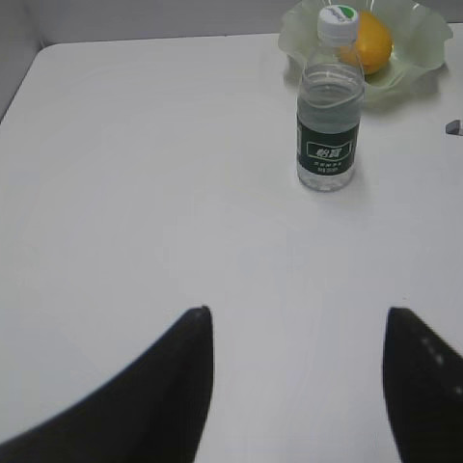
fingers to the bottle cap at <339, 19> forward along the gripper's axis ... 29.3cm
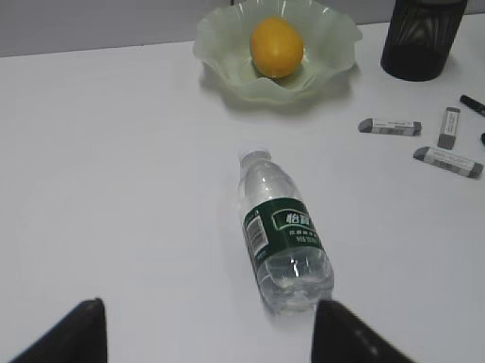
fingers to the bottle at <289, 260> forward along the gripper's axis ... 22.7cm
